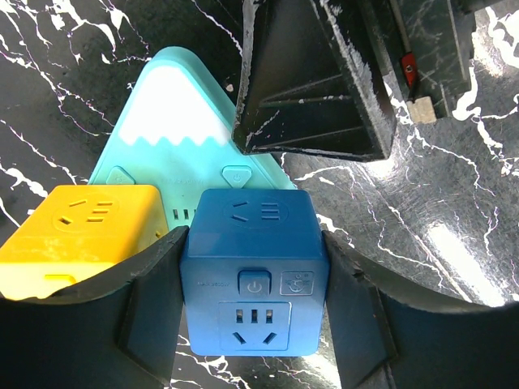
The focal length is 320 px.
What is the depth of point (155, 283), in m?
0.094
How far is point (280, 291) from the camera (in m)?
0.125
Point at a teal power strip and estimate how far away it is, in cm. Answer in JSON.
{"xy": [170, 143], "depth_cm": 16.4}
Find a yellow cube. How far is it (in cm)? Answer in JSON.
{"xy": [85, 228], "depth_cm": 14.5}
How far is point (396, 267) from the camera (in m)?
0.249
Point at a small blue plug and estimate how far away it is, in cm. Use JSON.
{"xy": [255, 267], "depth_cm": 12.0}
